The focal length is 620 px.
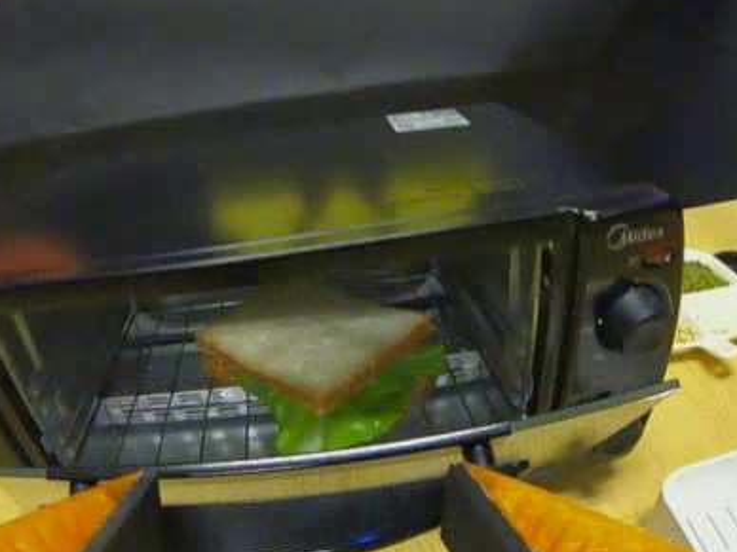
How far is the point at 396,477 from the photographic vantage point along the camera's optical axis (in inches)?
6.17

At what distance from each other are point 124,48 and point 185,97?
0.286 feet

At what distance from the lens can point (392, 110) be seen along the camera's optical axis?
0.602 m

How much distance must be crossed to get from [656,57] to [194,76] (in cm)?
52.8

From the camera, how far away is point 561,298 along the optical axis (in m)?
0.243

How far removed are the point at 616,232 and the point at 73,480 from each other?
0.213m

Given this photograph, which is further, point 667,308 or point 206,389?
point 206,389

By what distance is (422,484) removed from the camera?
154 millimetres

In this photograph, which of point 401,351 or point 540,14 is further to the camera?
point 540,14

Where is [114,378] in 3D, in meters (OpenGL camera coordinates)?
(-0.160, -0.078, -0.360)

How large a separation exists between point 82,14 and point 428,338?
49.6 cm

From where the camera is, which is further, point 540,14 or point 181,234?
point 540,14

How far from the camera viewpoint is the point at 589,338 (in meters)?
0.249

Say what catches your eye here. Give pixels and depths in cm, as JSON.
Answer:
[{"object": "door handle", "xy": [301, 516], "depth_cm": 15.0}]

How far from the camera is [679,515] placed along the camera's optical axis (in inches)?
9.22

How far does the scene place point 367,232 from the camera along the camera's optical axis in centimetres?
22.1

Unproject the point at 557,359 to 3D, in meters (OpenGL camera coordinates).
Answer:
(0.083, -0.043, -0.256)

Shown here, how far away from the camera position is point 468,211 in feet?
0.767
